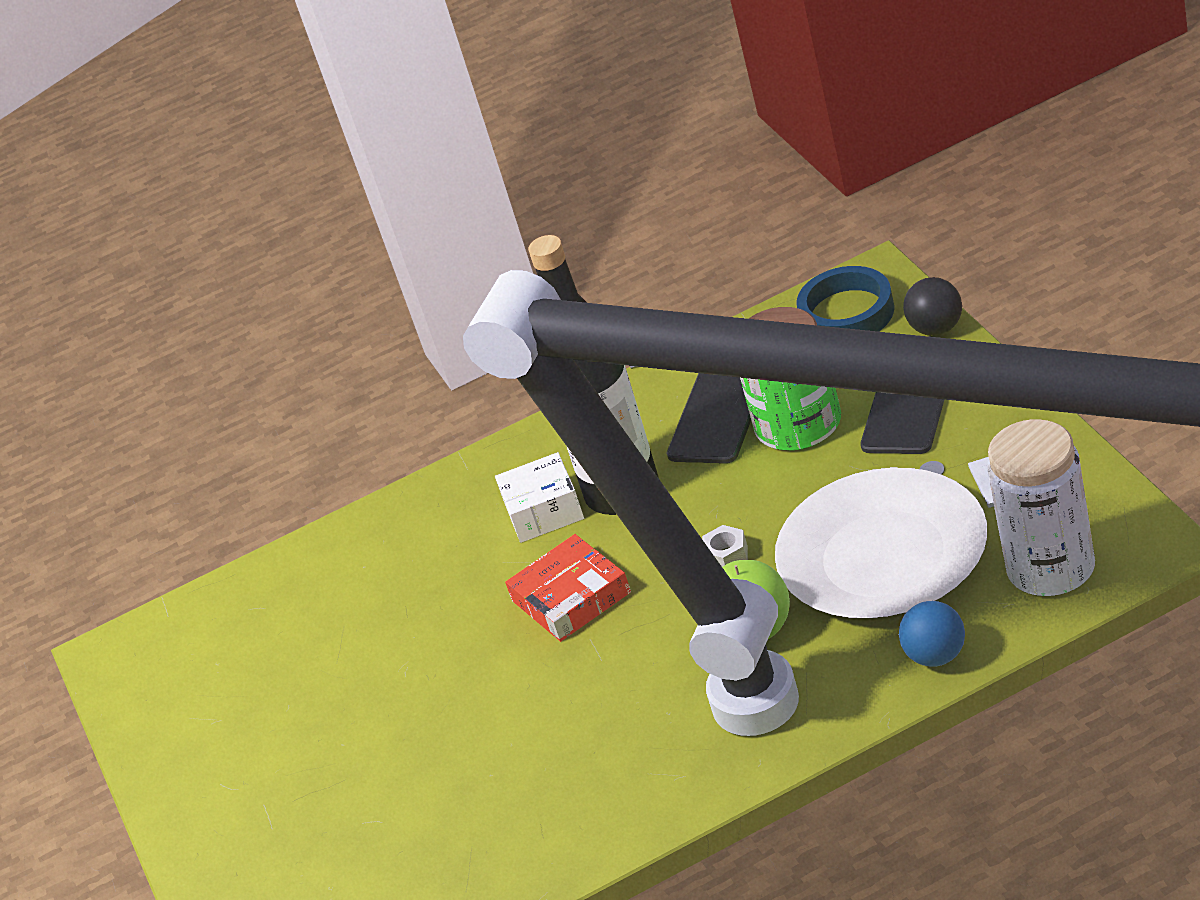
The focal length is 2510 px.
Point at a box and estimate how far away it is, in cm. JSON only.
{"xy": [568, 587], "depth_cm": 232.1}
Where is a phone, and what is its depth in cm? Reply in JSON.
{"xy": [711, 422], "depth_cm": 247.8}
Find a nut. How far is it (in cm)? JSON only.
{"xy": [728, 541], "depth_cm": 234.4}
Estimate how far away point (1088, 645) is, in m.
2.175
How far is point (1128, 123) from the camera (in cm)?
387.8
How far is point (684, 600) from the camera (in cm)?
209.4
